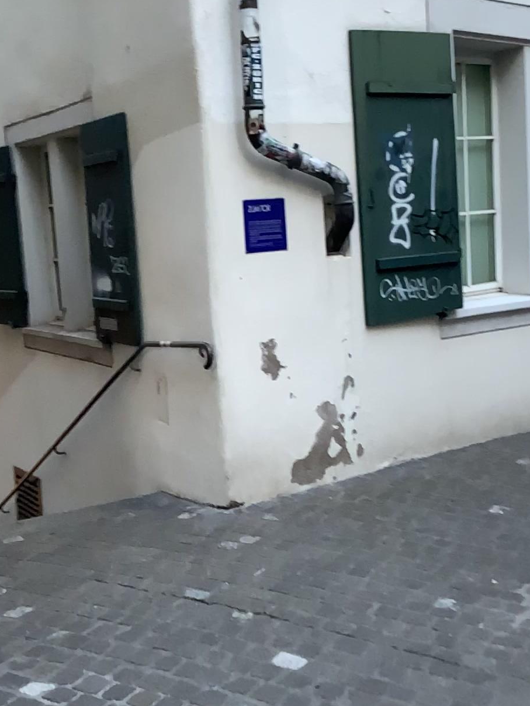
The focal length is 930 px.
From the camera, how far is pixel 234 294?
4.80 meters

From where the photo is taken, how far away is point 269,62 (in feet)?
15.5

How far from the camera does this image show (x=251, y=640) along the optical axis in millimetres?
3308

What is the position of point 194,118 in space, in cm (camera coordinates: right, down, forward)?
(-36, -120, 472)

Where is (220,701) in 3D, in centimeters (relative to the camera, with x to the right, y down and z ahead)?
(-14, 106, 289)

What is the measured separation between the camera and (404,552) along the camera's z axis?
4112 mm

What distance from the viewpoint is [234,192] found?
476 centimetres

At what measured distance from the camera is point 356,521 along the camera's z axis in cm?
455

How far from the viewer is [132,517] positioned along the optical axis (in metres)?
4.82

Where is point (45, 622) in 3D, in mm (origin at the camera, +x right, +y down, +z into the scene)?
(-825, 1011, 3540)

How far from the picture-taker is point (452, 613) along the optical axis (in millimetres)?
3470

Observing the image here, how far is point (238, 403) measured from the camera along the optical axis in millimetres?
4852
